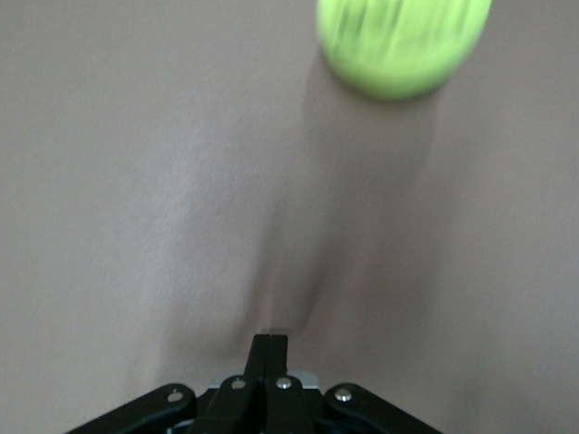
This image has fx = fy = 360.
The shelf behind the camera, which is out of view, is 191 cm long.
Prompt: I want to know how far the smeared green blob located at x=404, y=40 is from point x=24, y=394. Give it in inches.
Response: 9

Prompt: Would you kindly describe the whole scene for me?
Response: A black gripper with visible screws reaches in from the bottom edge over a plain greyish surface. A blurry bright green object with a rounded end is partly in view at the top. Soft shadows fall across the surface between them.

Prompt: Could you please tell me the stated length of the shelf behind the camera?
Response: 191 cm

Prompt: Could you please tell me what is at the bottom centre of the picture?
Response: A black gripper with screws

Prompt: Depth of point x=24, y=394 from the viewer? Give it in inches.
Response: 6

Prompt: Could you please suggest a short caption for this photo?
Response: Gripper above a plain grey surface

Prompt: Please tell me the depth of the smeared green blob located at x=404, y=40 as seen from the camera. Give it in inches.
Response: 6

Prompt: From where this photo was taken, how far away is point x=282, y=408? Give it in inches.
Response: 4

